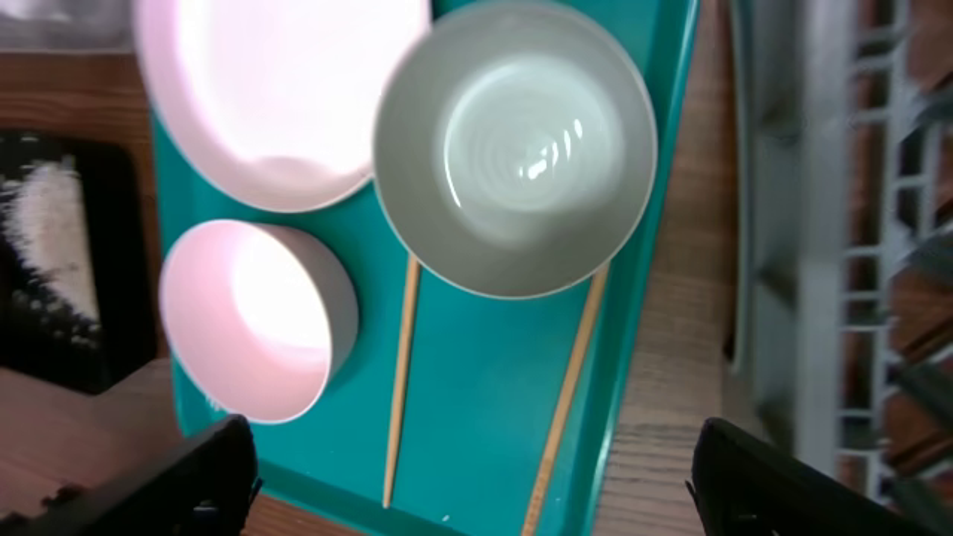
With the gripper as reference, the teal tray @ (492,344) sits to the right.
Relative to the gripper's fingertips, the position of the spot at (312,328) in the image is higher.
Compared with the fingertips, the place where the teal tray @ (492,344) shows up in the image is higher.
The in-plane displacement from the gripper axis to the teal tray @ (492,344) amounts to 0.4 inches to the right and 3.2 inches down.
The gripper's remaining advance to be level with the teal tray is 6.1 inches.
